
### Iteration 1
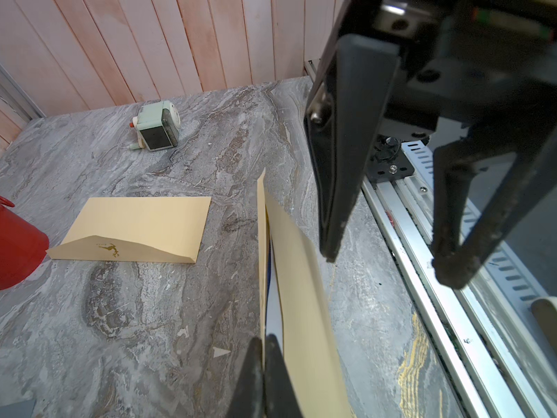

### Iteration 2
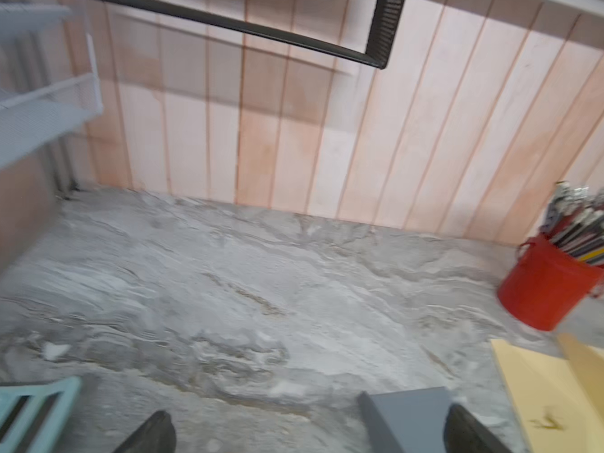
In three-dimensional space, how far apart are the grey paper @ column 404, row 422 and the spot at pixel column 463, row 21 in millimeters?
about 496 mm

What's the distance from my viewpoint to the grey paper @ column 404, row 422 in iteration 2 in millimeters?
about 268 mm

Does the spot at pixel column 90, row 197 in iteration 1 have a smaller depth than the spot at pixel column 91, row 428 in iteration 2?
nope

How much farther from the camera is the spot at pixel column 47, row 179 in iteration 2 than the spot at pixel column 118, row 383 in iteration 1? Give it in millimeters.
272 mm

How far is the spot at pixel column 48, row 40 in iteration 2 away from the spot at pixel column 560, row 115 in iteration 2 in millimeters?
about 790 mm

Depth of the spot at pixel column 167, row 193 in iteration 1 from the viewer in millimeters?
about 382 mm

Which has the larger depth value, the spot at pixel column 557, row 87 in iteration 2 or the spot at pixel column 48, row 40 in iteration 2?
the spot at pixel column 557, row 87 in iteration 2

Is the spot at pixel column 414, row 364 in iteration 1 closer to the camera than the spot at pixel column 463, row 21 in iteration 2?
yep

